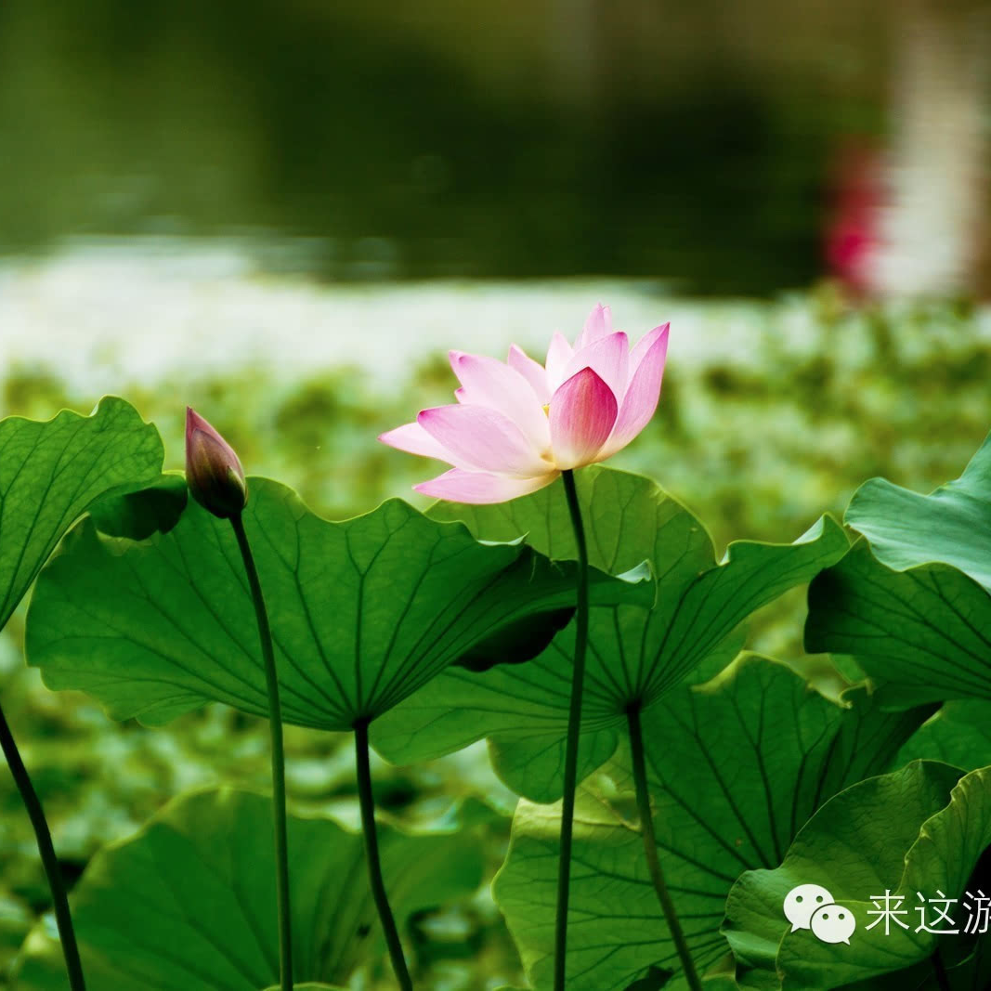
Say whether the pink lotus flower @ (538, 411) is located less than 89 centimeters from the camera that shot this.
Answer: no
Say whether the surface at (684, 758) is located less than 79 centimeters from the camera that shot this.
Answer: no
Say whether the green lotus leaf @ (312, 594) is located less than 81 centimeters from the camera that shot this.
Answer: no
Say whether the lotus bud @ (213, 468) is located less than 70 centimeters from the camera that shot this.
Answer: no
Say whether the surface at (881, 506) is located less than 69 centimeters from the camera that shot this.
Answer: no
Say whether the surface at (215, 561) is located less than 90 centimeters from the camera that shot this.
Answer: no
